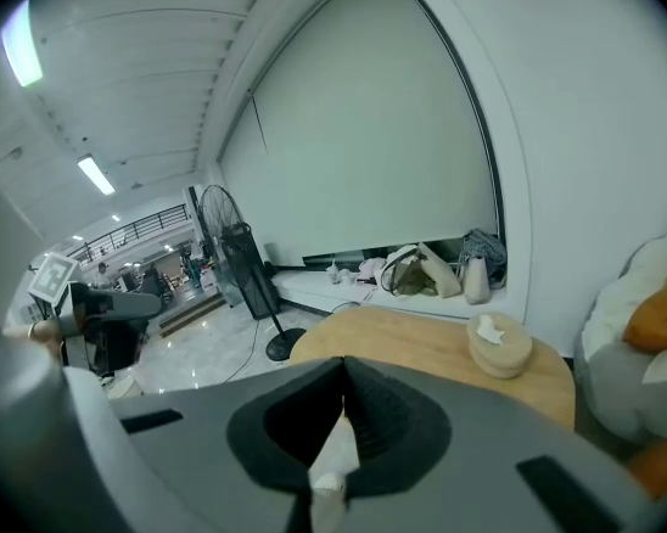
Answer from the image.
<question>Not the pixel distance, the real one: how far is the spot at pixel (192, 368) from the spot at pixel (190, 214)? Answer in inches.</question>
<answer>213.1 in</answer>
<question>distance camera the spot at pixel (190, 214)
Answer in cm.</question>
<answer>501.9 cm</answer>
